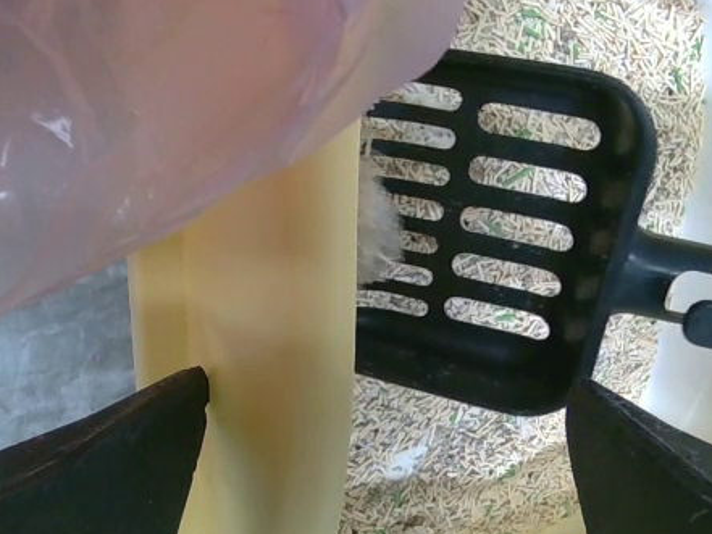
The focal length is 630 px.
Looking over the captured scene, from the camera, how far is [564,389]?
18.2 centimetres

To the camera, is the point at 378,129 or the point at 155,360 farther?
the point at 378,129

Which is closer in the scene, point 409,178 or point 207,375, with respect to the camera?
point 207,375

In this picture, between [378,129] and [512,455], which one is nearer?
[378,129]

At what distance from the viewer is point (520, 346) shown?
193mm

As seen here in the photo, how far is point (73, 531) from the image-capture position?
9.2cm

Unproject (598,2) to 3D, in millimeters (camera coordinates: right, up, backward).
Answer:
(105, 115, -273)

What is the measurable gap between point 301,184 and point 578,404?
0.247 feet

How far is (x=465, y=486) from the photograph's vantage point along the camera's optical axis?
30.3 centimetres

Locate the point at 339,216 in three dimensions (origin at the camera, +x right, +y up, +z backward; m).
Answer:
(-0.003, 0.008, -0.110)

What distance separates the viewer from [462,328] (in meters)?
0.200

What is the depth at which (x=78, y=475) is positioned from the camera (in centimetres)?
9.4

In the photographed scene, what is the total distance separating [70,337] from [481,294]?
14.8 centimetres

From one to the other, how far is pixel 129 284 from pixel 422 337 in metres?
0.089

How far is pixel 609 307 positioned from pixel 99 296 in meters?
0.175

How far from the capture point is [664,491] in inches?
3.36

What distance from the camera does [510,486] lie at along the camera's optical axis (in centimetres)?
32.2

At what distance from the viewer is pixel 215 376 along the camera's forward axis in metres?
0.140

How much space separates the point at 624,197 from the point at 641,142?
0.014m

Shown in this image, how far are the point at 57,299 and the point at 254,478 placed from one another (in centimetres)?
13.2

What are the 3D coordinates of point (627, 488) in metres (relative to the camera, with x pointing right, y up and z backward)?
(0.046, -0.037, -0.100)

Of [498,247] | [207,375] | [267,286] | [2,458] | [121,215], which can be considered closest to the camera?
[121,215]

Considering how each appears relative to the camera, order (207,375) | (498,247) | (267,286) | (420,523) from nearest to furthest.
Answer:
(267,286) → (207,375) → (498,247) → (420,523)
